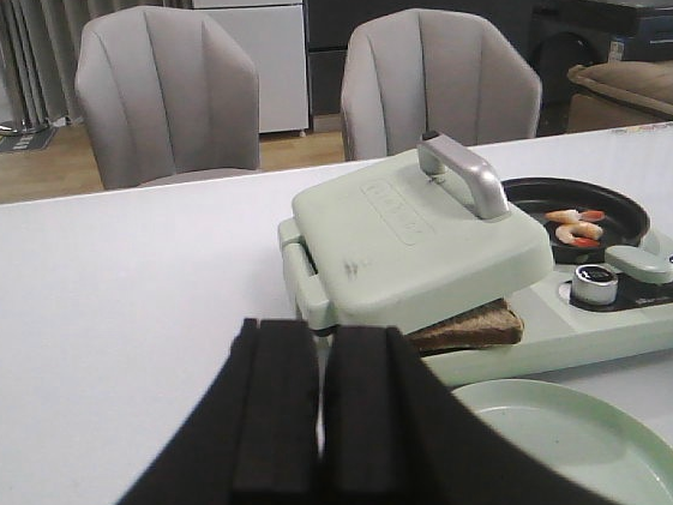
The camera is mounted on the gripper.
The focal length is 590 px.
- Would you say point (655, 242) is behind point (222, 125), depth-wise, from the camera's view? Format: JSON
- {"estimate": false}
- What's the camera depth reading for point (372, 252), in cm? Format: JSON
- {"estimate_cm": 46.1}
- From the camera, how far is point (121, 91), in cm? Format: JSON
- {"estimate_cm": 156.4}
- Point (115, 446) is how far from the camera, in cm? Format: JSON
- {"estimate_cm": 44.2}
- Under 100 centimeters from the camera, point (125, 364)? Format: JSON
- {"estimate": true}
- What's the range from the camera to point (672, 134), in cm? Format: JSON
- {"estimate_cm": 101.3}
